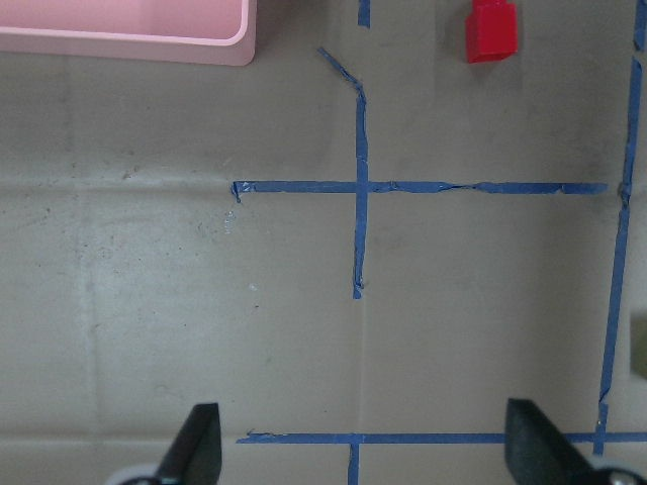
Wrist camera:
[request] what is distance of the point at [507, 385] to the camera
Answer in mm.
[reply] I'd estimate 447 mm.
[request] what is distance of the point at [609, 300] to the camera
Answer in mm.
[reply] I'd estimate 436 mm.
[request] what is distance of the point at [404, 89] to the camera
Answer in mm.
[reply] I'd estimate 405 mm.
